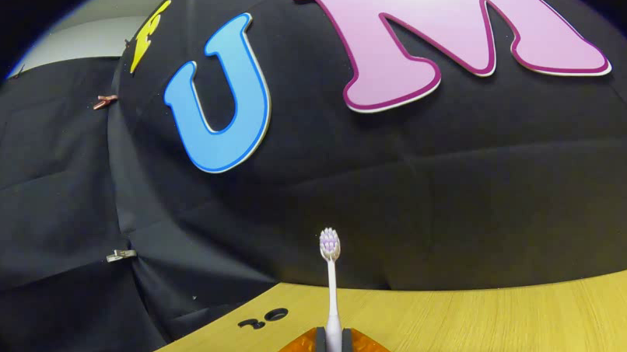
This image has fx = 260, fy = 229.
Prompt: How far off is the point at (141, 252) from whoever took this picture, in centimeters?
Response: 70.8 cm.

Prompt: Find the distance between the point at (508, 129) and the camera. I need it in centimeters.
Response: 21.6 cm.

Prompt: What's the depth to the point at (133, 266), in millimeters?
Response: 696 mm.

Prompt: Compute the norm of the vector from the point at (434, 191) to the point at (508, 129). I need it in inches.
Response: 5.3 in.

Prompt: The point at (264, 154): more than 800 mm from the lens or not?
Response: No.

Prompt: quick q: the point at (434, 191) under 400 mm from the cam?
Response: Yes.

